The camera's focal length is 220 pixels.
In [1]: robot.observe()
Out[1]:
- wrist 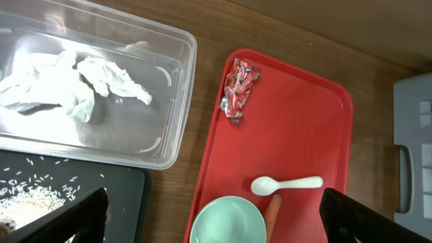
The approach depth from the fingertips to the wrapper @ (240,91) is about 31.5cm.
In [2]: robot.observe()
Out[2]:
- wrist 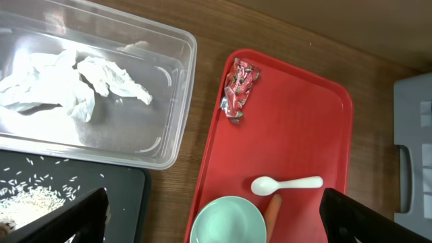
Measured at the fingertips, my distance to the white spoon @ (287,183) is 34.1cm.
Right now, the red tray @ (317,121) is 42.1cm from the gripper tips.
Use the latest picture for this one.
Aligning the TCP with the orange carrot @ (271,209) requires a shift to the right.
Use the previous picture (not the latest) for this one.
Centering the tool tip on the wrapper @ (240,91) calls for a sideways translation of 4.4cm to the right.
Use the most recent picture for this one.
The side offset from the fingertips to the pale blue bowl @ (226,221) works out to 1.7cm to the right.
